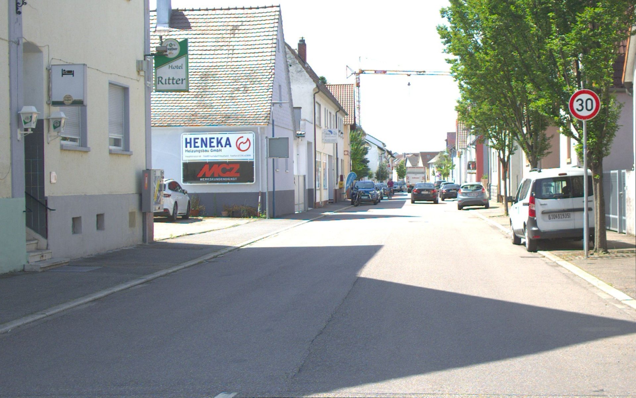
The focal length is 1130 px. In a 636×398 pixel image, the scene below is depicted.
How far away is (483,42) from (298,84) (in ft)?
65.6

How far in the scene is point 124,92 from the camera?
26.2 meters

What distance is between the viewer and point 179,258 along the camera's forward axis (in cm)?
2313

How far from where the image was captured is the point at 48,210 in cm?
2114

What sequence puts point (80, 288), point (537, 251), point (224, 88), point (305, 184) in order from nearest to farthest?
1. point (80, 288)
2. point (537, 251)
3. point (224, 88)
4. point (305, 184)

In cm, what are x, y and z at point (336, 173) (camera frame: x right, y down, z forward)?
(133, -141, 7476)

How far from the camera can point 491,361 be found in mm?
9795

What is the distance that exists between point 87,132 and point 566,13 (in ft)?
32.8

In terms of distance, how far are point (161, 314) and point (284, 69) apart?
119 ft

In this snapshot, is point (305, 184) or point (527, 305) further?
point (305, 184)

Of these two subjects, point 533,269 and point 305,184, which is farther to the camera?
point 305,184

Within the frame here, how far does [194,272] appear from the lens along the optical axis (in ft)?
66.6

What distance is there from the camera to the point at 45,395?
8517mm

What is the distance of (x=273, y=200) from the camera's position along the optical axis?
47165 millimetres

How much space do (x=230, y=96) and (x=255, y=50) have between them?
2613 mm

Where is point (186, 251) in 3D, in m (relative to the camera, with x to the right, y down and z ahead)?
(-2.85, 1.25, 25.03)

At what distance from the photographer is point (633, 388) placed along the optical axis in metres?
8.61

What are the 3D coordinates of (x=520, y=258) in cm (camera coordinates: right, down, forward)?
(406, 125, 2255)

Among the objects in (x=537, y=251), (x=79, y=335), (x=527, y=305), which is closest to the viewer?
(x=79, y=335)

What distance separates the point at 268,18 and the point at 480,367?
139 feet

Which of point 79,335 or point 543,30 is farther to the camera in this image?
point 543,30

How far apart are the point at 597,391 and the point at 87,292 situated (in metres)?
9.46

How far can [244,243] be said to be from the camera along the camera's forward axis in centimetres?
2843
